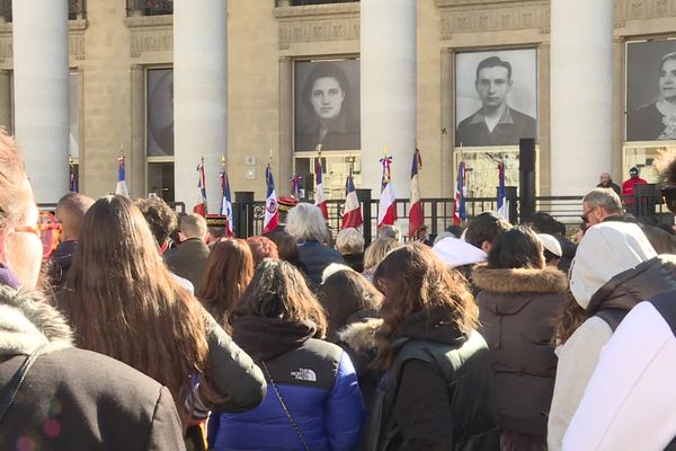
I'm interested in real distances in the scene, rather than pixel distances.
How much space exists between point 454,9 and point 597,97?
6434mm

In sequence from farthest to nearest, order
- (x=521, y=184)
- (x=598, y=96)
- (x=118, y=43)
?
1. (x=118, y=43)
2. (x=598, y=96)
3. (x=521, y=184)

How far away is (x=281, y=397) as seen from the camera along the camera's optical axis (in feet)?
13.2

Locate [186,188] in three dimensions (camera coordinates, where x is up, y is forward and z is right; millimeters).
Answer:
(712, 19359, -2946)

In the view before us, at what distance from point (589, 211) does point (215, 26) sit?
1295cm

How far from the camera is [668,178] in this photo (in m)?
2.19

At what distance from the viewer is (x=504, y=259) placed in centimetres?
499

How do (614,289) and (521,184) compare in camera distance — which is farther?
(521,184)

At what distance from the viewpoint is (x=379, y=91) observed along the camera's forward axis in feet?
58.9

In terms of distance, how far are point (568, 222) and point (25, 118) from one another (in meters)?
10.9

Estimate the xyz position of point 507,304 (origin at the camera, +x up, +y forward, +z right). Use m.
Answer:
(-0.38, 4.74, 0.81)

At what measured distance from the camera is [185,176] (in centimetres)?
1936

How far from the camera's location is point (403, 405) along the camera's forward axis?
12.6 feet

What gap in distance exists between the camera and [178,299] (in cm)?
319

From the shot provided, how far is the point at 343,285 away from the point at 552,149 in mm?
13538

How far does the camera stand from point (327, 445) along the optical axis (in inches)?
163

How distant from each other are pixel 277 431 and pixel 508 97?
1907 cm

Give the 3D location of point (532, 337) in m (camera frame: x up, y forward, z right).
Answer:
(-0.53, 4.70, 0.92)

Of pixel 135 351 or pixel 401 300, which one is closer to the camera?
pixel 135 351

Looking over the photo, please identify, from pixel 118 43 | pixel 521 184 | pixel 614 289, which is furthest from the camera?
pixel 118 43

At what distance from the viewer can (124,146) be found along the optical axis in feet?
82.9

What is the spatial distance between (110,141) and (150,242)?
899 inches
